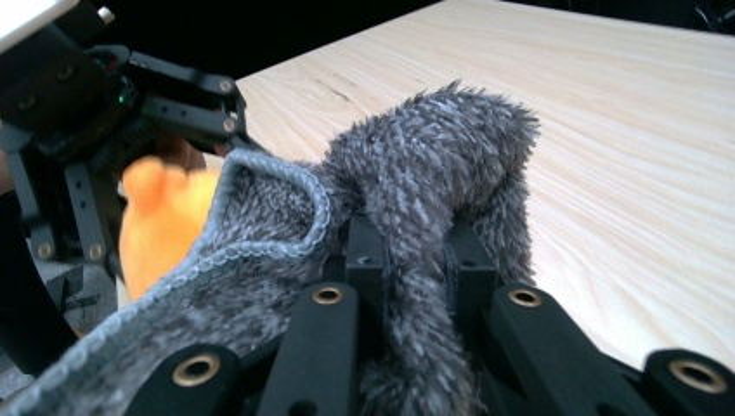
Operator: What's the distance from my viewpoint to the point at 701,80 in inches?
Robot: 13.0 in
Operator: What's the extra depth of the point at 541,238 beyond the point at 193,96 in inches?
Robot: 1.6 in
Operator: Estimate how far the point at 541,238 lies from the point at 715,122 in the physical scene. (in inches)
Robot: 7.3 in
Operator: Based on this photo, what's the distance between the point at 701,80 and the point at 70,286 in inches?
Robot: 67.7 in
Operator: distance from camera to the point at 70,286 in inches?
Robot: 52.1 in
